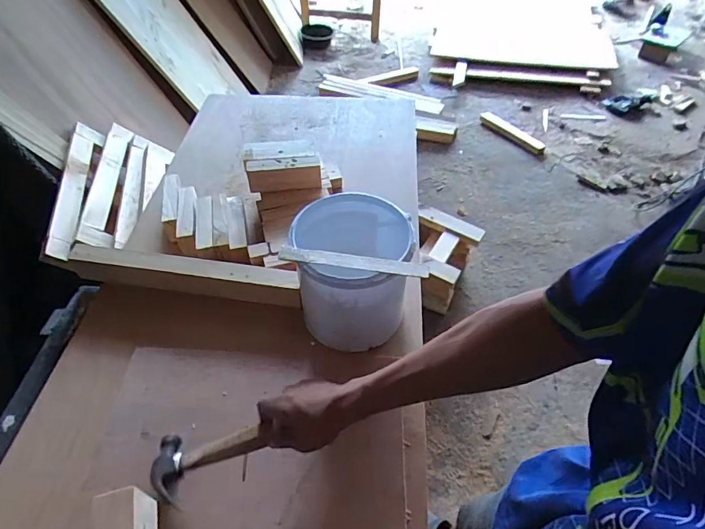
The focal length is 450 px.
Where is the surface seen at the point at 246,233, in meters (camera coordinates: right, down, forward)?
(-0.203, -0.060, 0.860)

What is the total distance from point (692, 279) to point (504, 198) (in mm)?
1986

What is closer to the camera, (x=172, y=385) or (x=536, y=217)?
(x=172, y=385)

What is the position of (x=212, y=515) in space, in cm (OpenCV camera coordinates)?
(-17.6, 31.7, 56.8)

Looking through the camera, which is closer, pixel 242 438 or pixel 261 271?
pixel 242 438

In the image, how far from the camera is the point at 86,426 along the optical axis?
2.112 ft

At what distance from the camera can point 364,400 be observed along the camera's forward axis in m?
0.497

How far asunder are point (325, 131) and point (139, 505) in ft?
3.380

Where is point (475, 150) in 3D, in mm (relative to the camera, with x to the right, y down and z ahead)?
(666, -617, 2431)

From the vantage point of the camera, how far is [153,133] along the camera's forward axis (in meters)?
2.145

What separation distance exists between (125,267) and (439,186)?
1.683 m

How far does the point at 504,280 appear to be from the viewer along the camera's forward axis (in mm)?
1887

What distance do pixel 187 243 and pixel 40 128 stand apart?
1024 millimetres

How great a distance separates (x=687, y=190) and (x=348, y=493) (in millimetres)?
2390

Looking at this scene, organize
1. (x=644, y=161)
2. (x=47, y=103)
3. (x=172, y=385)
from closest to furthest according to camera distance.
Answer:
(x=172, y=385) < (x=47, y=103) < (x=644, y=161)

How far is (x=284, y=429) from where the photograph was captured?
535 mm

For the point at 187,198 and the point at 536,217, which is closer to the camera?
the point at 187,198

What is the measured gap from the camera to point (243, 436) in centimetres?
58.4

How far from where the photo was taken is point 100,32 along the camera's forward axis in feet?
6.392

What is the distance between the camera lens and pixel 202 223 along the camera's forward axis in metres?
0.871

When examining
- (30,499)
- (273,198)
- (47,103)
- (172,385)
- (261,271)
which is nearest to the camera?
(30,499)

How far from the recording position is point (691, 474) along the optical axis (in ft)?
0.827

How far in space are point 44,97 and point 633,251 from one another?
1887 millimetres
